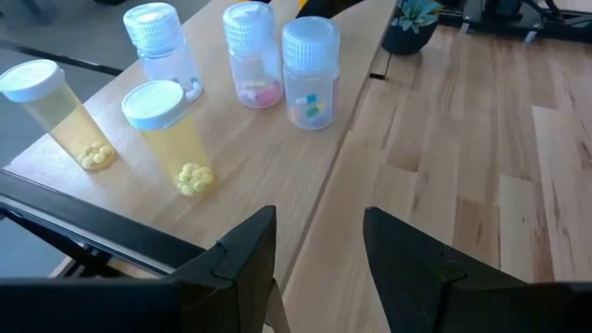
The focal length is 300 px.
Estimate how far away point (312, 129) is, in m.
0.20
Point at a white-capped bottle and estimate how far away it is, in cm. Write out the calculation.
Location: (311, 32)
Edge pixels: (284, 73), (339, 73)
Span in pixels = 339 - 284 = 55 px
True span ≈ 3.2 cm
Distance from the camera = focal length · true span / span in pixels = 300 · 3.2 / 55 = 17.5 cm
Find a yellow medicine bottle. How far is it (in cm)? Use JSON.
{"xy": [154, 104], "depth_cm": 12.5}
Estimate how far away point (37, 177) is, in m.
0.18
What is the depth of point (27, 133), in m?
1.64
